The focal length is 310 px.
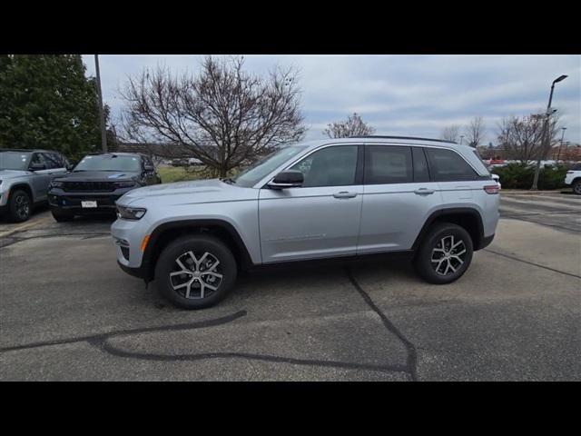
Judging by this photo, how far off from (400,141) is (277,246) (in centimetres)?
202

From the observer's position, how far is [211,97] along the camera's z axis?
1232 centimetres

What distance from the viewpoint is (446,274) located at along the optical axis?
13.2 feet

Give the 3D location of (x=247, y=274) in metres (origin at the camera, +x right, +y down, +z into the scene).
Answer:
(-0.57, 0.75, 4.17)

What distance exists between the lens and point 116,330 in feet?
9.48

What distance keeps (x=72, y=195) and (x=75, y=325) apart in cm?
491

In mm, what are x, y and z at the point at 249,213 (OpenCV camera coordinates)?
(-424, -51, 3225)

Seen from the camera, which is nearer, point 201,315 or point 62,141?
point 201,315

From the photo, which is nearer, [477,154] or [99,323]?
[99,323]

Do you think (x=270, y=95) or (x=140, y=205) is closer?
(x=140, y=205)

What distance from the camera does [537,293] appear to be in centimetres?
376

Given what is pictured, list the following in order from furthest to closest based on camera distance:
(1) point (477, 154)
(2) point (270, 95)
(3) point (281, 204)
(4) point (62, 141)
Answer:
(4) point (62, 141), (2) point (270, 95), (1) point (477, 154), (3) point (281, 204)

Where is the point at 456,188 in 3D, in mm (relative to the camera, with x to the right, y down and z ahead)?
(2050, -365, 3889)

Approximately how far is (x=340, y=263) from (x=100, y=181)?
5682 millimetres

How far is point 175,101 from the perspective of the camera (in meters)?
12.3

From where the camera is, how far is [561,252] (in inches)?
217

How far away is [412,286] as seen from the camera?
3922 millimetres

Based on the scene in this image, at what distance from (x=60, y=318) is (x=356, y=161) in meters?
3.49

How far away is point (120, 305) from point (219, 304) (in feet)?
3.47

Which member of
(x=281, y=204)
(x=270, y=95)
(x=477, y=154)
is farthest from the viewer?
(x=270, y=95)

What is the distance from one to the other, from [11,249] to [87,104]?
15.5 meters

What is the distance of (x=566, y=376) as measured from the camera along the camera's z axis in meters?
2.30

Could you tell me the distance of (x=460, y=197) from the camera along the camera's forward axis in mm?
3891
